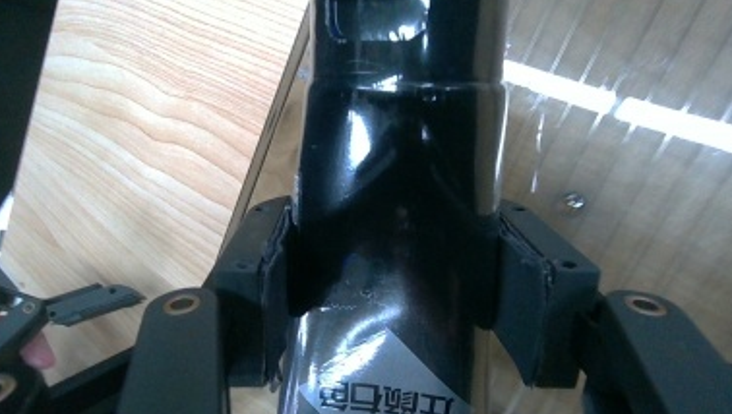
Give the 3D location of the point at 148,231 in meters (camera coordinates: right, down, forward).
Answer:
(-0.128, 0.014, 0.242)

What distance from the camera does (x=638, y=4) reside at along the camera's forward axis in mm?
138

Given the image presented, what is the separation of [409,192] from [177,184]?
19.0 cm

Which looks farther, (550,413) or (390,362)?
(550,413)

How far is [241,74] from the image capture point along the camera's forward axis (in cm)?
20.7

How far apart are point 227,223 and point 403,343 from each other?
0.522ft

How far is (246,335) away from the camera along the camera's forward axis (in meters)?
0.071

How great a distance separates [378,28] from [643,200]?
0.115 metres

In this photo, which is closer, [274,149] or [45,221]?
[274,149]

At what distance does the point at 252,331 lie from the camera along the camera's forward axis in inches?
2.80

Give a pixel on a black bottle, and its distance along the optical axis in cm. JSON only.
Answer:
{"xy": [399, 157], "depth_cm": 7.6}

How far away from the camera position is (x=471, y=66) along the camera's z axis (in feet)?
0.248

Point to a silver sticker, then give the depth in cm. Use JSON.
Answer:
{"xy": [386, 391], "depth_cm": 7.7}

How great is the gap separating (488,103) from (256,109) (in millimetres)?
150

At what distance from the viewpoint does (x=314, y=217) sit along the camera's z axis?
0.268ft

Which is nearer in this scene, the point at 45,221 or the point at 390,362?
the point at 390,362

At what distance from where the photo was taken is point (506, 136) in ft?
0.515

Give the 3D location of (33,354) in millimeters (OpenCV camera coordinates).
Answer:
(-155, 69, 189)

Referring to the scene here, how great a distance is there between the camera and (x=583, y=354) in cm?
7.3
